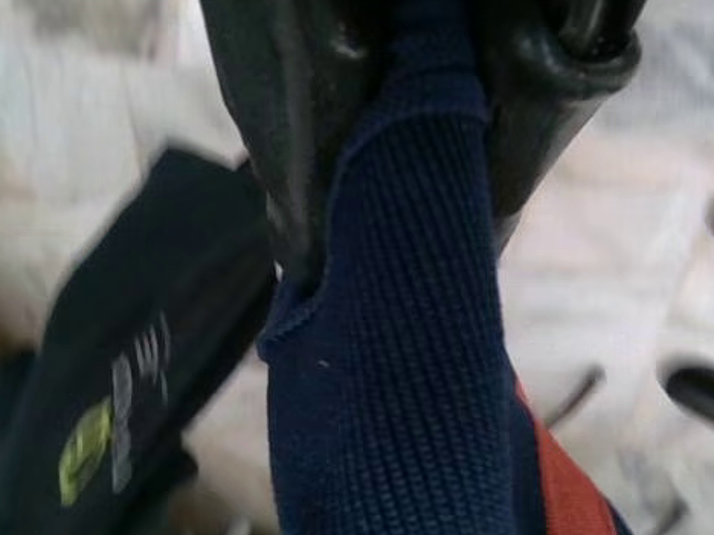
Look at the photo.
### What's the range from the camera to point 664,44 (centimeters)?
Around 80.9 cm.

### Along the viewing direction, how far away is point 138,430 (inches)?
I'd say 21.2 in.

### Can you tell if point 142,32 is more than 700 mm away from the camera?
yes

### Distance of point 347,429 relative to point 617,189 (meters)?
Around 0.946 m, point to point.

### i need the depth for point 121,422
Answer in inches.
Estimated at 19.7 in.

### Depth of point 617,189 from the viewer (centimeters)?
Its depth is about 91.2 cm.

